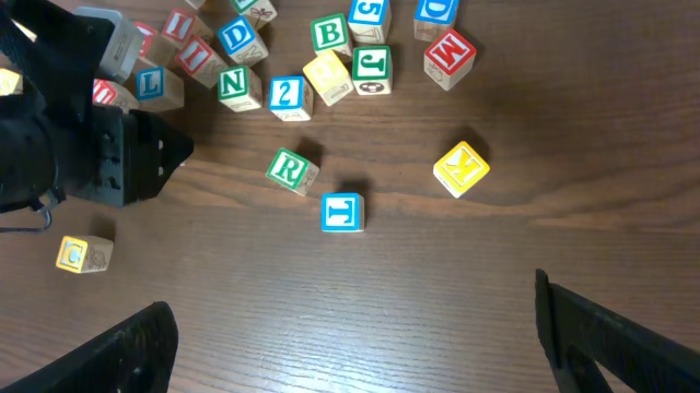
right of the claw: the yellow cube at (85, 250)? Reply YES or NO.

NO

Does the extended centerline of the gripper come within 20 mm of the blue-topped cube at (341, 205)? Reply YES or NO.

NO

What is the depth value of the blue-topped cube at (341, 205), in millimeters?

282 mm

